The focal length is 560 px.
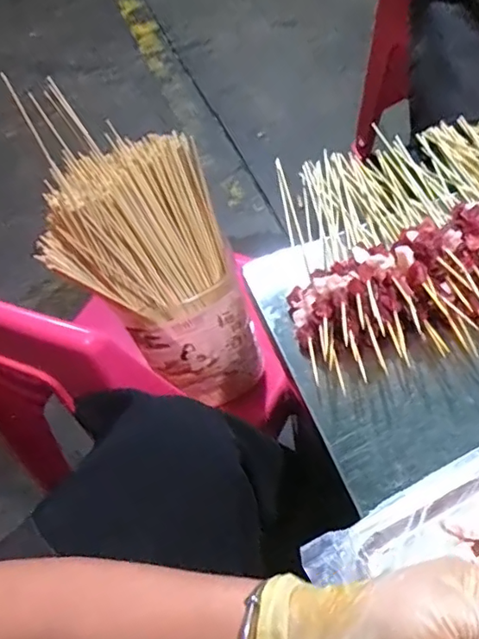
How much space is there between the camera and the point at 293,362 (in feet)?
1.635

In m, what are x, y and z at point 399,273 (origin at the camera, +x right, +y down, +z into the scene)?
(0.141, -0.039, 0.491)

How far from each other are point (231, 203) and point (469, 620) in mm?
1288

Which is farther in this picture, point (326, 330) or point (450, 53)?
point (450, 53)

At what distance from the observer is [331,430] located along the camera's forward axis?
0.455 meters

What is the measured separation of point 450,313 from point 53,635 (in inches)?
15.18

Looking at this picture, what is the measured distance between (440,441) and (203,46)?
1656mm

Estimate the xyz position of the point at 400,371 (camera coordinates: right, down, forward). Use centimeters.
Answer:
(14.1, 4.6, 47.7)

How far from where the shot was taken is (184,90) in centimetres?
181.4

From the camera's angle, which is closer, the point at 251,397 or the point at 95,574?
the point at 95,574

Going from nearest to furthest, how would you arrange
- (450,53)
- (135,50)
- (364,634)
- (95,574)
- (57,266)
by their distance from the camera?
(364,634), (95,574), (57,266), (450,53), (135,50)

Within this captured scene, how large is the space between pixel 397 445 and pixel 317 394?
0.267ft

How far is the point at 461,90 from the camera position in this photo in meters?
0.871

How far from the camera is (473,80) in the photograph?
33.86 inches

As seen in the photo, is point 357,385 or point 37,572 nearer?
point 37,572

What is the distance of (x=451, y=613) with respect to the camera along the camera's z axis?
0.764 ft

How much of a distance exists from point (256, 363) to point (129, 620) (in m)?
0.448

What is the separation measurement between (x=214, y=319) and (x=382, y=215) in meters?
0.210

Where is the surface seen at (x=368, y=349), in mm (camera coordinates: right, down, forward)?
(114, 27, 485)

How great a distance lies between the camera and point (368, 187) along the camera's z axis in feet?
2.023

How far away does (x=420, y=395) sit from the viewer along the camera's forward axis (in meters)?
0.463

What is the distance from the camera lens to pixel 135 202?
627 mm

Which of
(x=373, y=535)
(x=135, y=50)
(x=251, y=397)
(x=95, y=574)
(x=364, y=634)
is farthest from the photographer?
(x=135, y=50)
